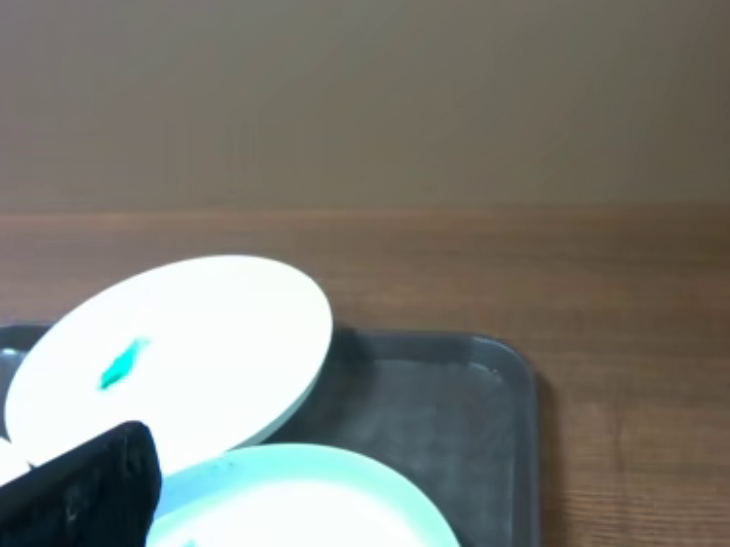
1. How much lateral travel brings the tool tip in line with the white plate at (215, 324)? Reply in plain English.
About 6.7 inches left, I think.
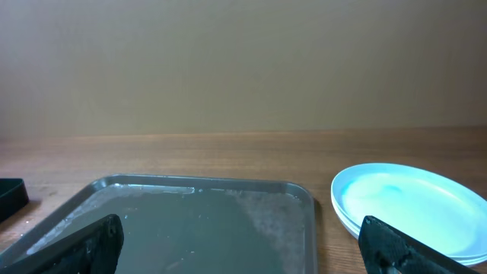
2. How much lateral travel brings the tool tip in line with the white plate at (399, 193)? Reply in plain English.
About 9.3 inches right, I think.
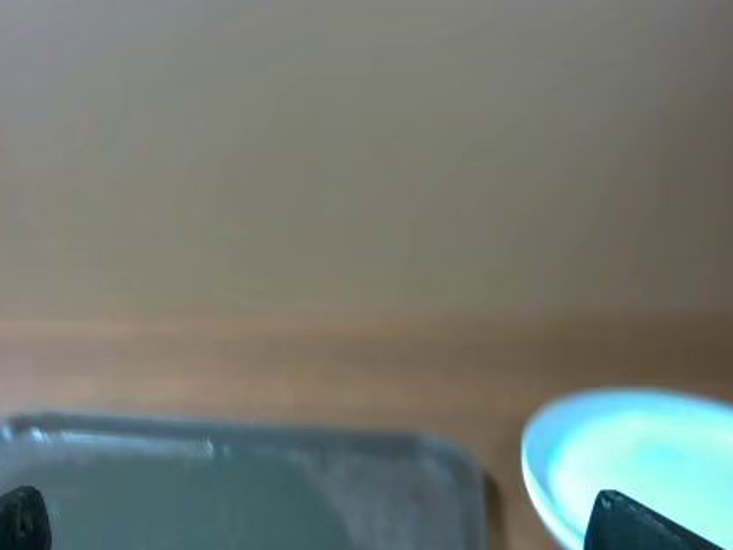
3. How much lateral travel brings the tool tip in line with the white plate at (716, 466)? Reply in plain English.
About 10.2 inches right, I think.
